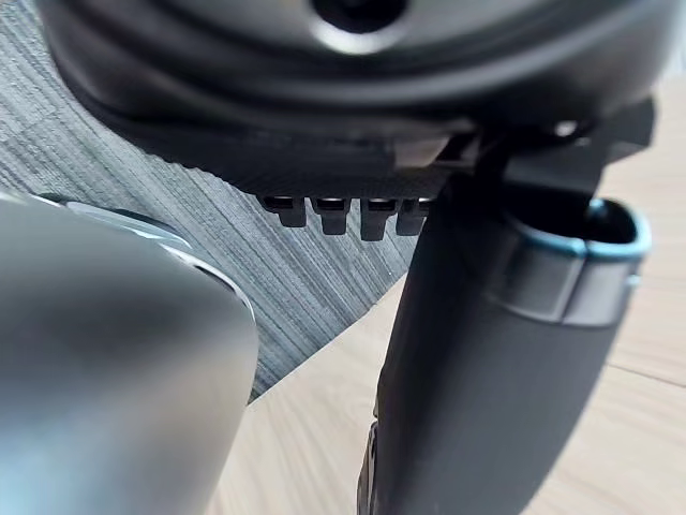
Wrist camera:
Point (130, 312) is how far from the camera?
Roughly 14.5 cm.
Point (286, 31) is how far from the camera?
Roughly 3.7 cm.
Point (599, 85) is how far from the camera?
Roughly 3.9 cm.
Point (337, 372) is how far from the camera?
Roughly 64.8 cm.
